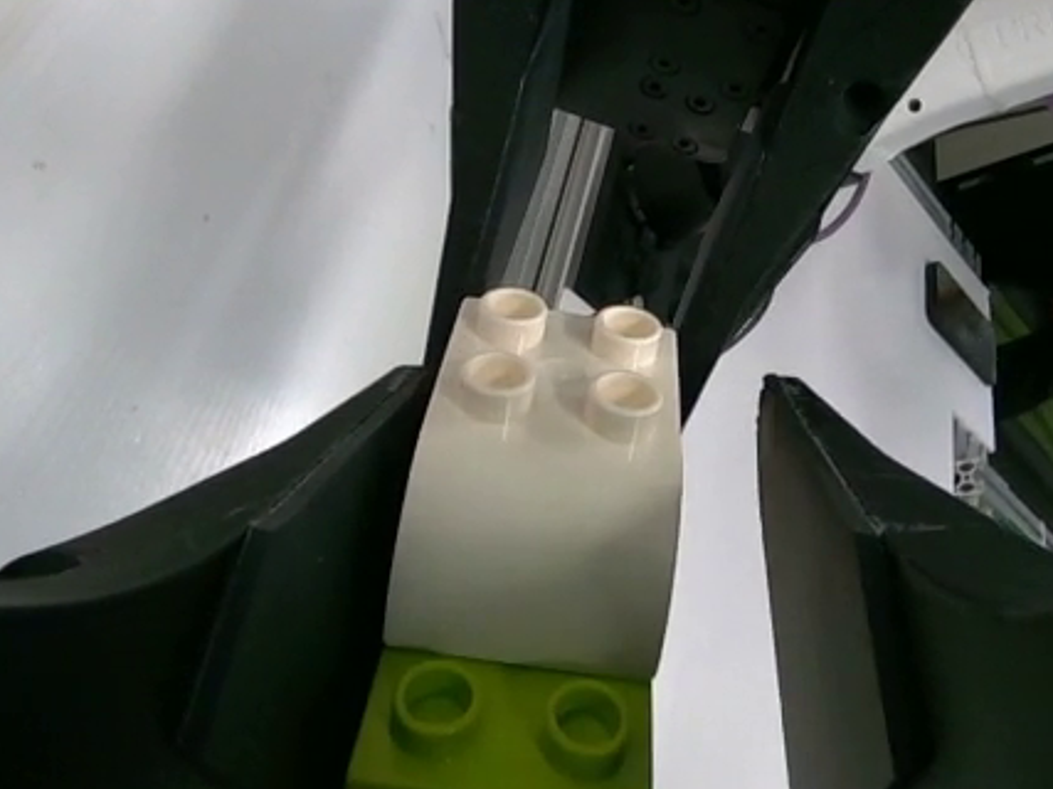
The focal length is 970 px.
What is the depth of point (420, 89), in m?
0.500
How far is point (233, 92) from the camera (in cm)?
41.4
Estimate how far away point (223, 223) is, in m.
0.393
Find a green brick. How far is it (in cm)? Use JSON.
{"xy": [489, 765], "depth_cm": 10.8}
